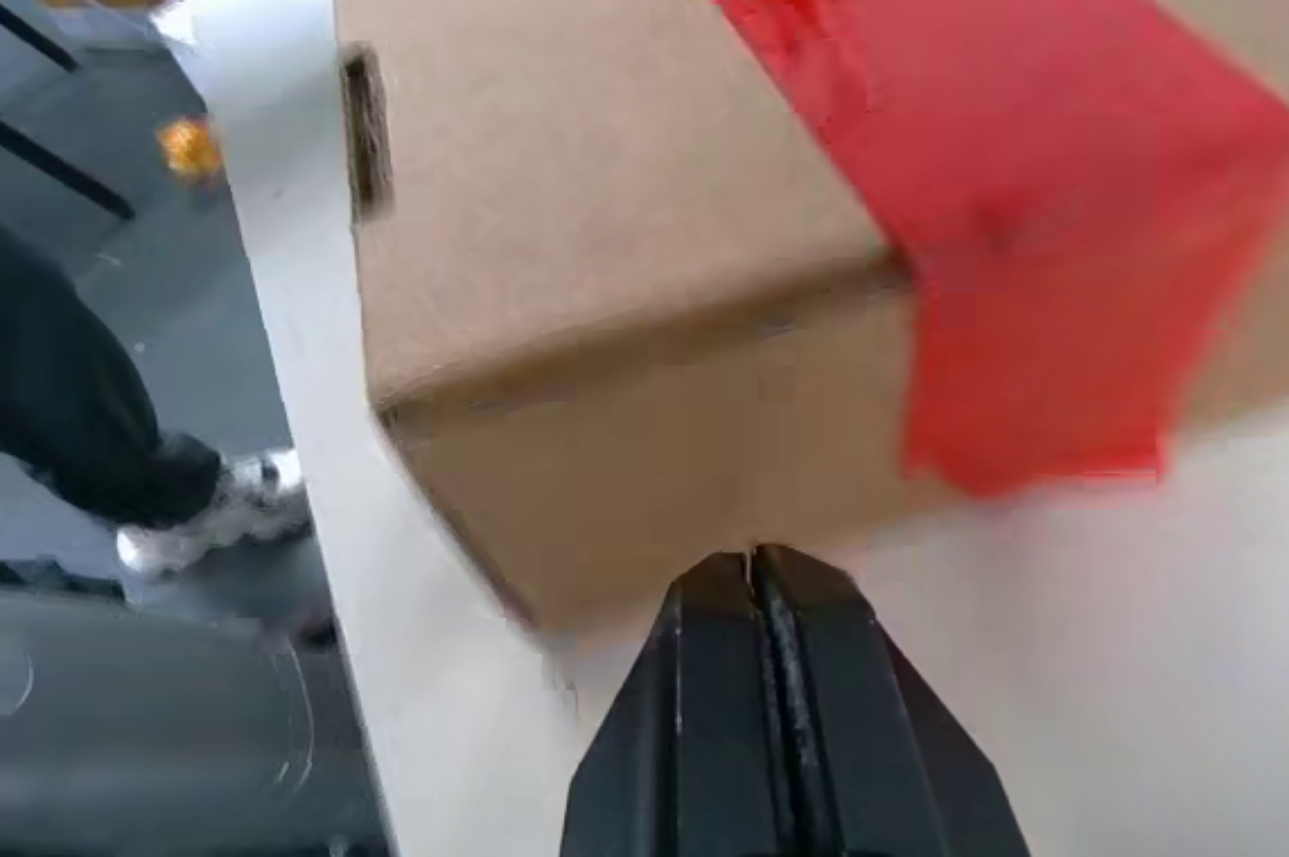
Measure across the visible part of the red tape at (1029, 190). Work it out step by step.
Physical span ≈ 4.6 cm
Edge pixels: (895, 247), (1270, 90)
Span in the image = √((1270 - 895)² + (247 - 90)²) = 407 px
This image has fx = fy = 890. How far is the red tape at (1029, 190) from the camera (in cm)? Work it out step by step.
Depth = focal length × physical span / span in the image = 890 × 4.6 / 407 = 10.1 cm
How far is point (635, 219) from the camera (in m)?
0.10
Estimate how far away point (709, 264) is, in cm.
9.5
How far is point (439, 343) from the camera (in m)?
0.09
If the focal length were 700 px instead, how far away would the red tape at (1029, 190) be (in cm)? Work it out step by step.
Depth = focal length × physical span / span in the image = 700 × 4.6 / 407 = 7.9 cm
